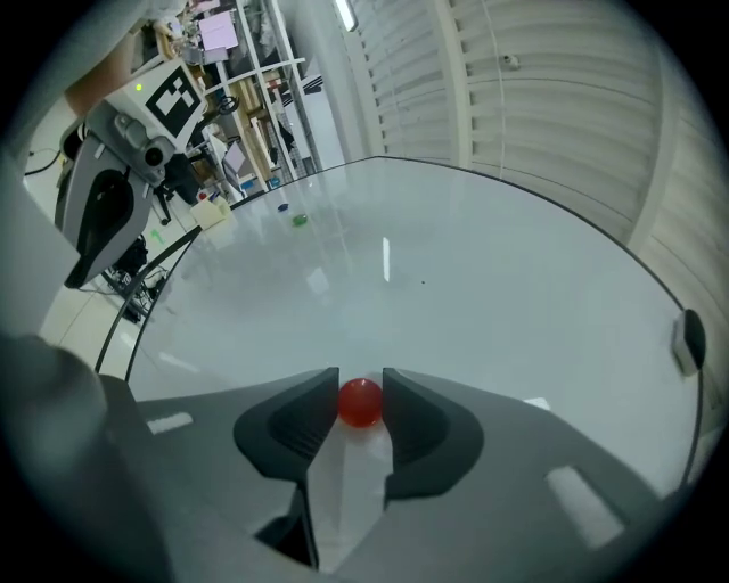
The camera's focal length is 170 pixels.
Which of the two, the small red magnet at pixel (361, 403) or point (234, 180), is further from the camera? point (234, 180)
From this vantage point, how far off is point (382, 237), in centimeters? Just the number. 21.7
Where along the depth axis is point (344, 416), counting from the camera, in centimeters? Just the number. 9.9
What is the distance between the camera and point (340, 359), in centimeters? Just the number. 12.1
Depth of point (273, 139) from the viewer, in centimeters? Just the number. 158.5
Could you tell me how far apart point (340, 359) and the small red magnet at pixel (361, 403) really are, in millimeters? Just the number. 35
